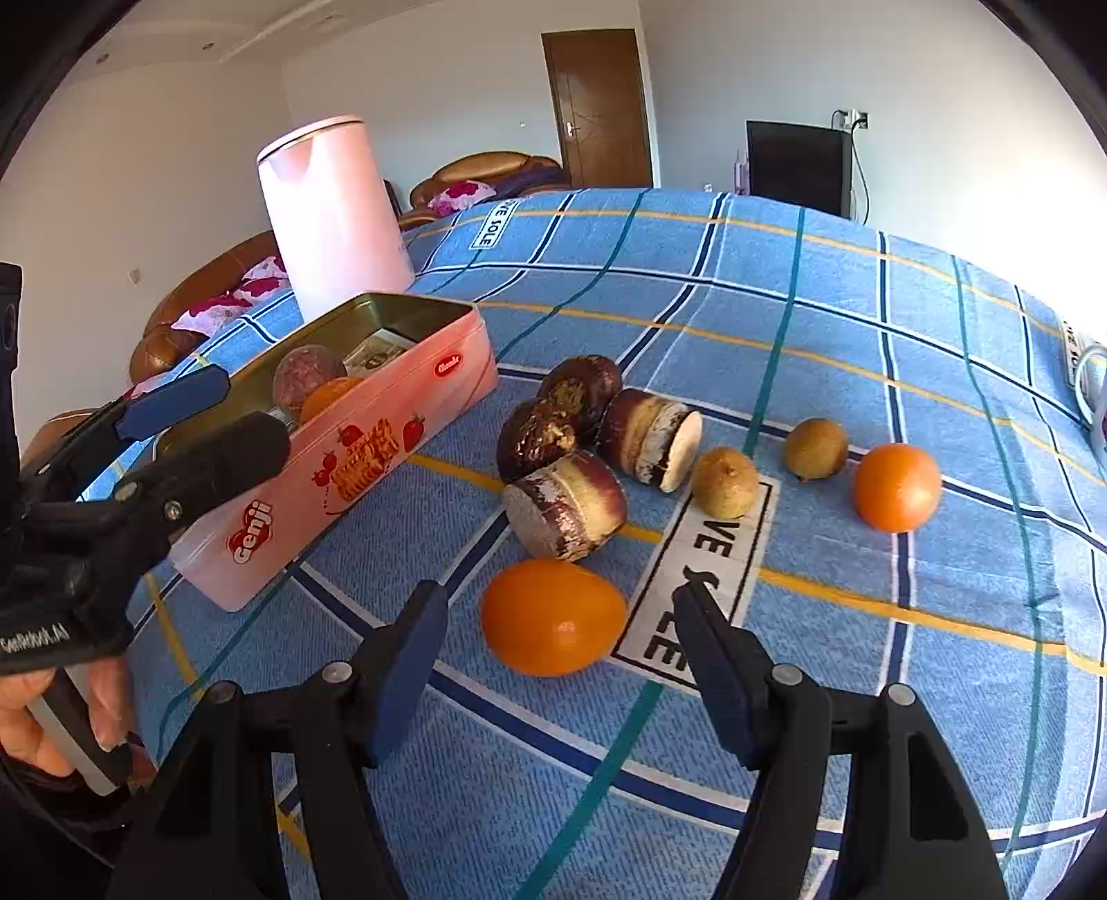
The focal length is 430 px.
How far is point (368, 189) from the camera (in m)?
0.316
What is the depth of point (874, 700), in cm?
6.0
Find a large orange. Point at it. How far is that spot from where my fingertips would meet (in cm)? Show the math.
Where the fingertips would meet: pixel (562, 594), depth ≈ 12.9 cm
Large orange: pixel (551, 617), depth ≈ 10.7 cm
Ahead = object depth - fingertip depth = 10.7 - 12.9 = -2.2 cm
Right of the fingertips ≈ -0.3 cm
Down from the fingertips ≈ 0.0 cm
Total distance = √(ahead² + right² + down²) = √((-2.2)² + (-0.3)² + 0.0²) = 2.2 cm
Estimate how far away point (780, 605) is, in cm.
12.3
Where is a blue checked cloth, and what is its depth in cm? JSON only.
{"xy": [901, 342], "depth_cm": 22.0}
